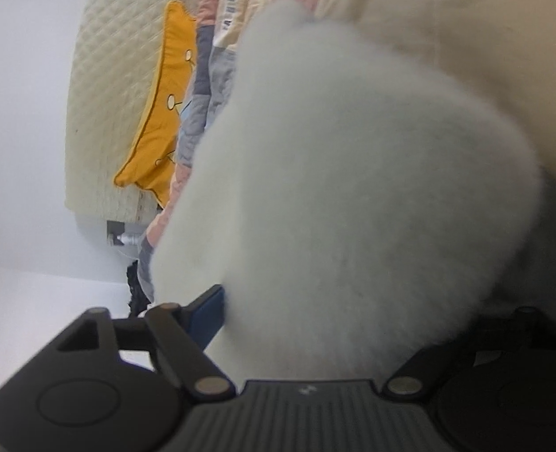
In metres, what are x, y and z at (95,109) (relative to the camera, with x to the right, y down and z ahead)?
(-0.693, -0.422, 1.036)

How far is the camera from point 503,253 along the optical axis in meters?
0.074

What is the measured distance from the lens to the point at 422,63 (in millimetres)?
129

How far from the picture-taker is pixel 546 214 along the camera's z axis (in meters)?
0.072

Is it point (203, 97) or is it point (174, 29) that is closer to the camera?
point (203, 97)

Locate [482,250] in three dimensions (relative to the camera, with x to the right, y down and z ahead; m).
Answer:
(0.053, 0.007, 0.074)

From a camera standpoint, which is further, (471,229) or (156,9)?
(156,9)

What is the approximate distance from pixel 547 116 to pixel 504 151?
0.097 ft

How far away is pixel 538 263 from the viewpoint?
0.253 ft

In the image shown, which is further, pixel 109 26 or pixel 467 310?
pixel 109 26

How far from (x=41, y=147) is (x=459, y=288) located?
1570mm

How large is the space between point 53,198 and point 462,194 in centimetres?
166.1

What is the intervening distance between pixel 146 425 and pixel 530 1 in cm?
16.0

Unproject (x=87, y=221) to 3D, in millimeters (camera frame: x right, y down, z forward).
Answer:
(-936, -14, 1407)

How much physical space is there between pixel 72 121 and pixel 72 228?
1.943 feet

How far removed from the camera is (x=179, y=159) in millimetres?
754

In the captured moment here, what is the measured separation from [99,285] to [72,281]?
168 mm

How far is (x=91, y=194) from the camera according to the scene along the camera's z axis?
124.8 cm

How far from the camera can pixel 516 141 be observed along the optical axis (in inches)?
2.69

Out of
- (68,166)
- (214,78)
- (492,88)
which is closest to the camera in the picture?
(492,88)

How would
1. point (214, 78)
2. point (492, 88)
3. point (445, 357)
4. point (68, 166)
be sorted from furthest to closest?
point (68, 166) > point (214, 78) > point (492, 88) > point (445, 357)

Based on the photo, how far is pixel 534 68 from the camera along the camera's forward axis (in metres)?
0.074

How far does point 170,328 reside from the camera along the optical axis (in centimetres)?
8.4
